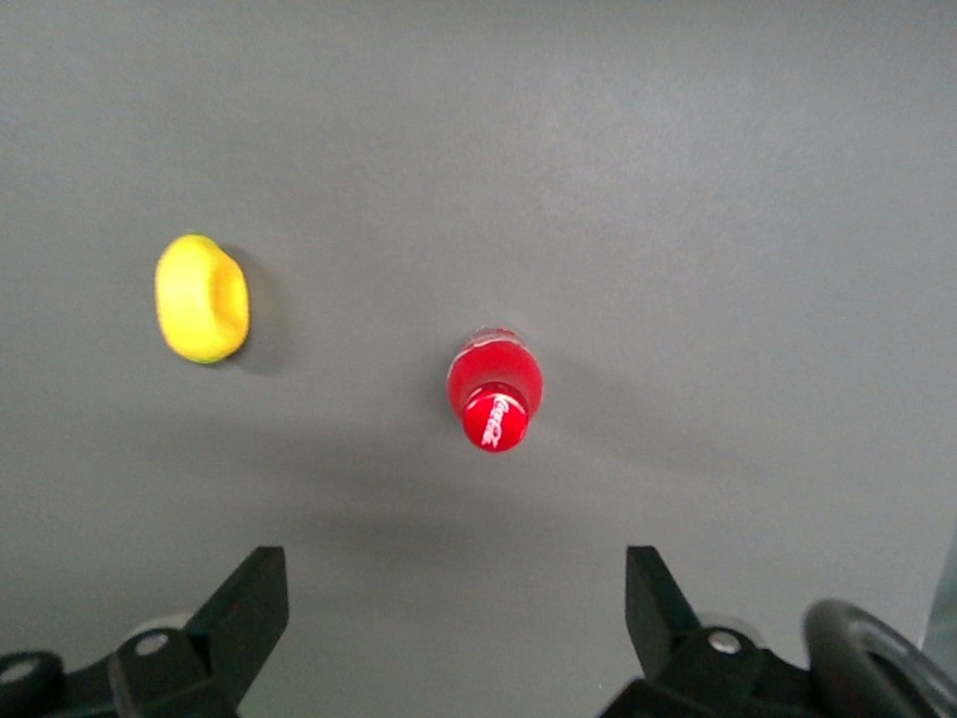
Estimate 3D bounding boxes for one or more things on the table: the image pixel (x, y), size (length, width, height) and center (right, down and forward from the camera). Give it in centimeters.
- red bottle: [495, 385], [3.9, 3.8, 18.8], [0.8, 0.3, 31.6] cm
- yellow plastic object: [202, 298], [7.9, 4.2, 5.2], [-17.7, -3.9, 38.1] cm

